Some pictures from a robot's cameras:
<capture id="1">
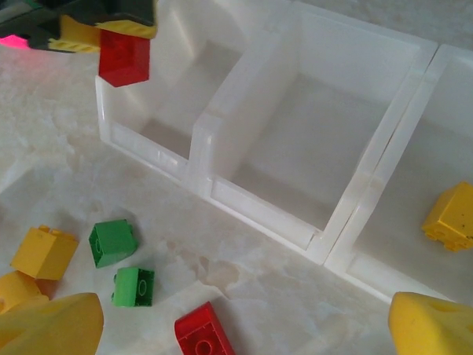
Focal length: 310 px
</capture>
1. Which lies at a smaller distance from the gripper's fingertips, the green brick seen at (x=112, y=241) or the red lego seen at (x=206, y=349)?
red lego
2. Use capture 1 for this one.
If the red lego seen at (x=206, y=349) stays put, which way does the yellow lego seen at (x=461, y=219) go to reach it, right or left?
left
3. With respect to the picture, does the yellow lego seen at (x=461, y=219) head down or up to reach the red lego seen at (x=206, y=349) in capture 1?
down
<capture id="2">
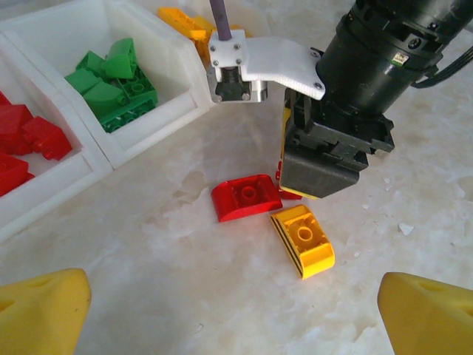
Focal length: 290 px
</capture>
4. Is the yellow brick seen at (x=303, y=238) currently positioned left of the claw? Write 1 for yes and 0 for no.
0
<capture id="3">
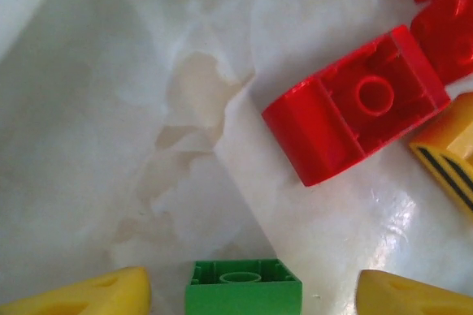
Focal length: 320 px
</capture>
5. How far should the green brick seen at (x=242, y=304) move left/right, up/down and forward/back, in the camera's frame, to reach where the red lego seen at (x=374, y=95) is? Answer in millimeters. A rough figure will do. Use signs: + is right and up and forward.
[44, 61, 22]
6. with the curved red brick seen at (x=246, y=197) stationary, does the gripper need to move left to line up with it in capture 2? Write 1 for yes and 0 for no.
0
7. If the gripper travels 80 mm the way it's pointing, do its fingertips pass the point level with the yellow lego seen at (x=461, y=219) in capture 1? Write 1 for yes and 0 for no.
0
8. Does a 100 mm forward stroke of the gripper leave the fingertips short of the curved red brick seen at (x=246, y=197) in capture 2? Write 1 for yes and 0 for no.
1
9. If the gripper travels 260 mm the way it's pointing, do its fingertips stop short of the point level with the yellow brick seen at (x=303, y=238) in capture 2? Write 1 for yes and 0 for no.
0
